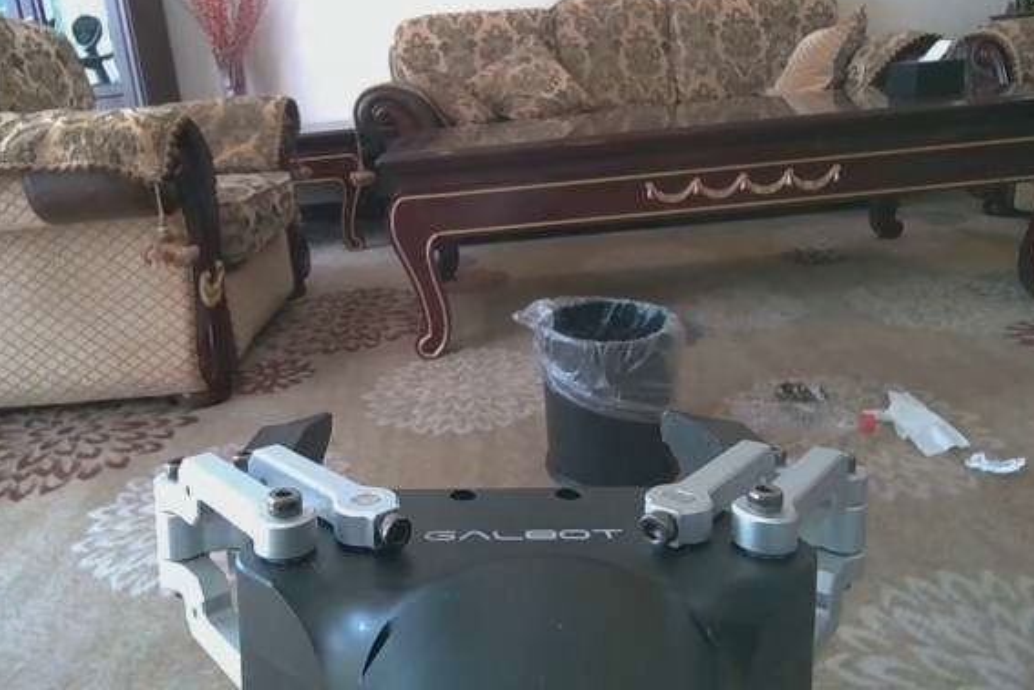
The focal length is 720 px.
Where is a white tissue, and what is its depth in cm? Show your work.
Location: (916, 424)
Opposite edges: (890, 403), (949, 449)
Apparent size = √((949 − 890)² + (449 − 403)²) = 75 px
Real size ≈ 12.5 cm
Distance from the camera = focal length × real size / apparent size = 720 × 12.5 / 75 = 120.0 cm
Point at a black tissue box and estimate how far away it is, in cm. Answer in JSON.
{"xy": [916, 79], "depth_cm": 179.4}
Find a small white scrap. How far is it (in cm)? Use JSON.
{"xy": [980, 462], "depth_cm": 112.3}
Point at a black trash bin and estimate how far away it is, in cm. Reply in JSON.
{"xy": [608, 351], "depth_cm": 108.1}
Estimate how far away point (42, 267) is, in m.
1.532
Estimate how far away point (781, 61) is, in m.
3.255
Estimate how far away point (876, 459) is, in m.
1.174
